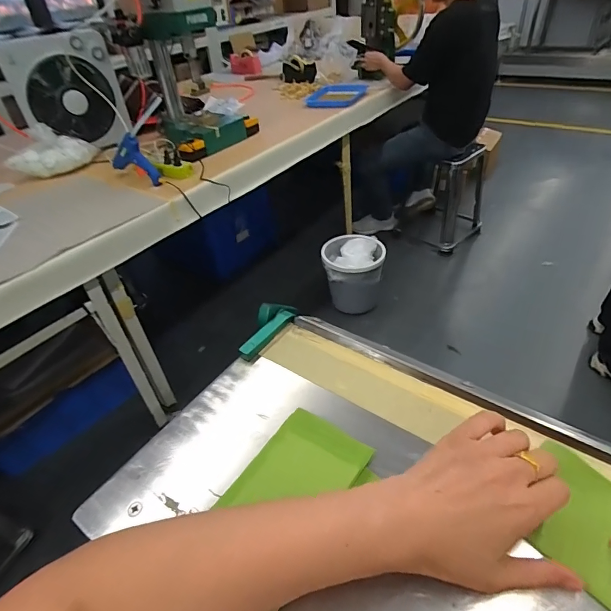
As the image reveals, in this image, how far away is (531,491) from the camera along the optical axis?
10.35 inches

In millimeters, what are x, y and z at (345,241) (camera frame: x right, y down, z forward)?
(182, -292, 1856)

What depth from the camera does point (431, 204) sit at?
2.323 m

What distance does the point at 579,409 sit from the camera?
4.839ft

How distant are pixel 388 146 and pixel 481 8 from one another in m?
0.674

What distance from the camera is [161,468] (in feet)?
1.274

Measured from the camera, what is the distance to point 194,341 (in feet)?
5.625

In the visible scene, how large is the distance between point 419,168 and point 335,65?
0.691m

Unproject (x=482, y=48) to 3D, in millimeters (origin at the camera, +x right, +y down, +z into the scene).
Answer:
(750, -1089, 1728)

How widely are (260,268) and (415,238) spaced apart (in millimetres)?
1072

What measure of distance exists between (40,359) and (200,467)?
1.148m

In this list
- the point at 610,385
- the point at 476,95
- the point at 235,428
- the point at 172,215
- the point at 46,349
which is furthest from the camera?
the point at 476,95

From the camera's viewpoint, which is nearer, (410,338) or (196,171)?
(196,171)

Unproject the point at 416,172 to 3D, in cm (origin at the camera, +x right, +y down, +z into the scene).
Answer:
(61.6, -73.4, 225.4)

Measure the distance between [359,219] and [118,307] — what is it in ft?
5.029

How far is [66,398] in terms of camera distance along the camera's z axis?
1401mm

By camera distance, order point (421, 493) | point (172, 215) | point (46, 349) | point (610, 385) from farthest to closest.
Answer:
point (610, 385) → point (46, 349) → point (172, 215) → point (421, 493)

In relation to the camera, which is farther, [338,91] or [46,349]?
[338,91]

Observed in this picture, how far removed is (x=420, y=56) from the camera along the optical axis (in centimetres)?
177.9

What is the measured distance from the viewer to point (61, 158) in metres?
1.312

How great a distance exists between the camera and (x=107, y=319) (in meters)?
1.164

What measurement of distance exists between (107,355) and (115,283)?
0.397m

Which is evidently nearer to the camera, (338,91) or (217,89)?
(338,91)
